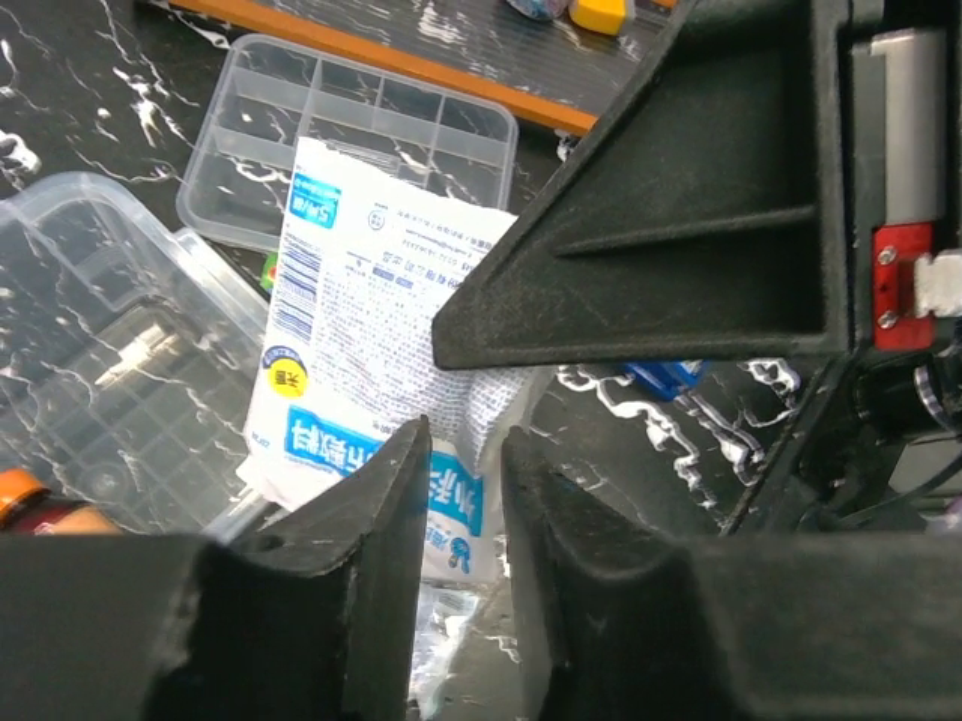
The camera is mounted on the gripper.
(1) If a strip of tape covers one side edge of the picture far enough to hide the flat packet at (x=378, y=287) but not the medicine kit, which edge is it on: right or left?
Solution: right
(2) For an observer way out past the medicine kit and the flat packet at (x=378, y=287), facing the camera, which would be the foreground object, the medicine kit or the flat packet at (x=378, y=287)?
Solution: the medicine kit
(3) Suppose the flat packet at (x=378, y=287) is dragged straight away from the medicine kit. Which way does it move in the camera's view, left or right?
Solution: right
(4) If someone said the medicine kit is nearer the camera than the flat packet at (x=378, y=287), would they be wrong or right?
Solution: wrong
